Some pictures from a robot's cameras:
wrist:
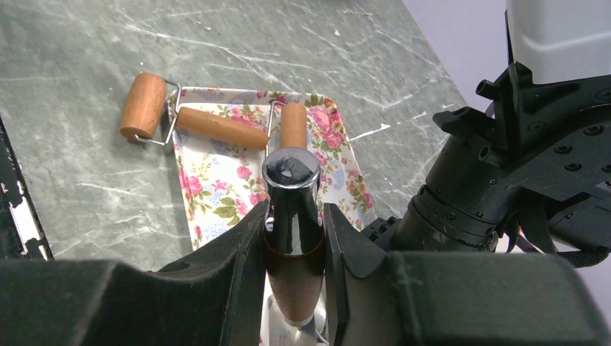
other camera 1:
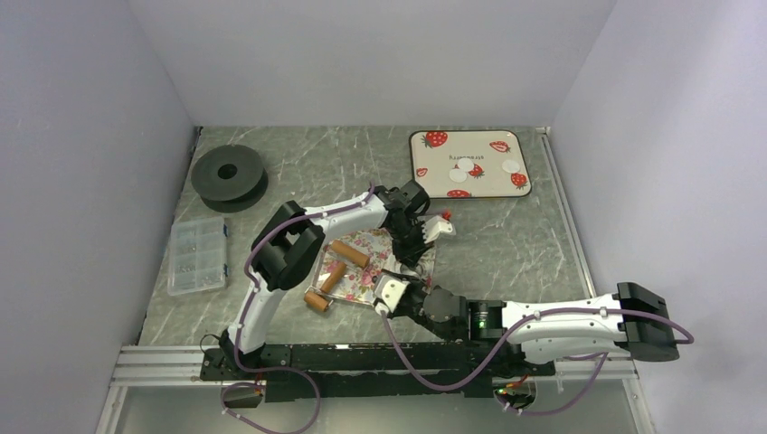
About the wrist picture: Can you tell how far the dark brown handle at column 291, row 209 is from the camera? 0.105 meters.
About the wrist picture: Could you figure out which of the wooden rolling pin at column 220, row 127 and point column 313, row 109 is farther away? Point column 313, row 109.
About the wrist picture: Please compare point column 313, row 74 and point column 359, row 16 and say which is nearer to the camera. Point column 313, row 74.
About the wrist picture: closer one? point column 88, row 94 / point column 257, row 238 Point column 257, row 238.
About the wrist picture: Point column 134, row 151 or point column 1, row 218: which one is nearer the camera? Point column 1, row 218.
